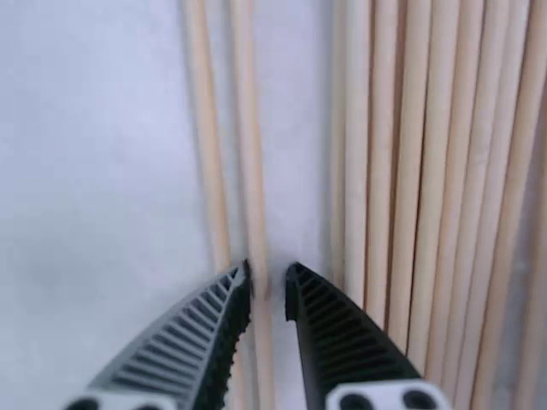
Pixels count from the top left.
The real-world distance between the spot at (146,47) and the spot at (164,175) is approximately 3.8 centimetres.
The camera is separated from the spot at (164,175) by 12.4 centimetres.
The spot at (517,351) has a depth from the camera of 13.8 centimetres.
